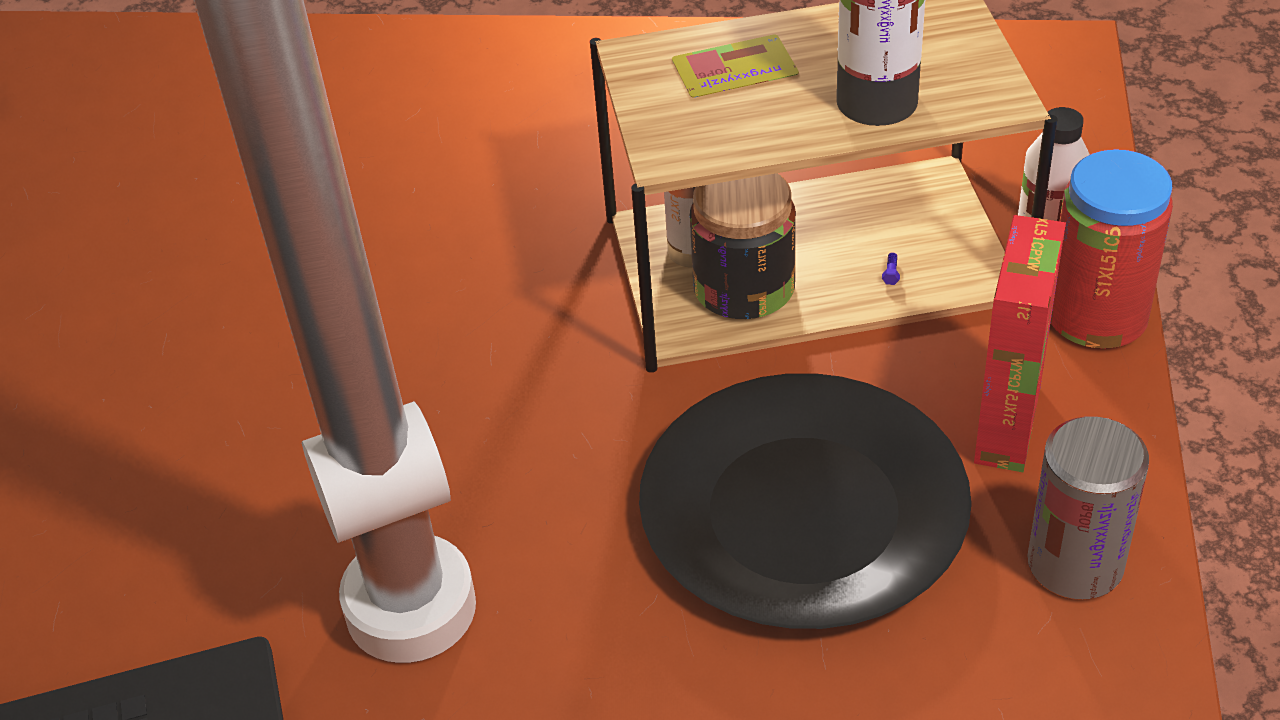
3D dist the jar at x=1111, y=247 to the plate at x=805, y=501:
0.3 metres
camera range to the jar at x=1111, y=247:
1.3 metres
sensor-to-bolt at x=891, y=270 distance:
1.4 metres
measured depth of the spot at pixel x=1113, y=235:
1.3 metres
